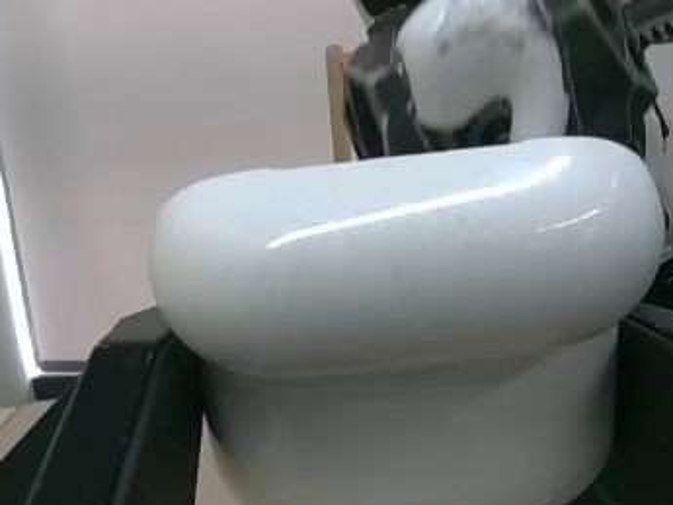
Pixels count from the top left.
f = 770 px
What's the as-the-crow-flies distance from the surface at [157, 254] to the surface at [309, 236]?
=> 1.7 cm
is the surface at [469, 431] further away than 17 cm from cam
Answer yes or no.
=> no
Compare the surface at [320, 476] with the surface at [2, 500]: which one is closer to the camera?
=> the surface at [2, 500]
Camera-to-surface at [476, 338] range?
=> 7.5 cm
